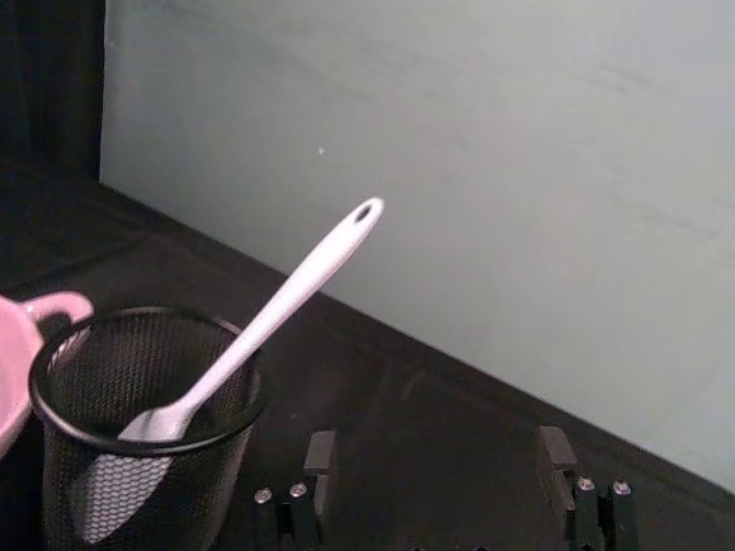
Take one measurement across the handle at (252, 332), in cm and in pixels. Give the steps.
Physical size: about 13.9 cm
Edge pixels: (180, 404), (383, 202)
Size in pixels = sqrt((383 - 180)^2 + (404 - 202)^2) = 286 px
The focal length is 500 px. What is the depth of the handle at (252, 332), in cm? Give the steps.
Distance = focal length * physical size / size in pixels = 500 * 13.9 / 286 = 24.3 cm
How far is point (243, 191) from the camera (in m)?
0.840
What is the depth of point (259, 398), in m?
0.214
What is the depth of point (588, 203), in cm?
68.2
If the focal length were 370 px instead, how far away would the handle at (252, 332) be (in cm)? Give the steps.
Distance = focal length * physical size / size in pixels = 370 * 13.9 / 286 = 18.0 cm
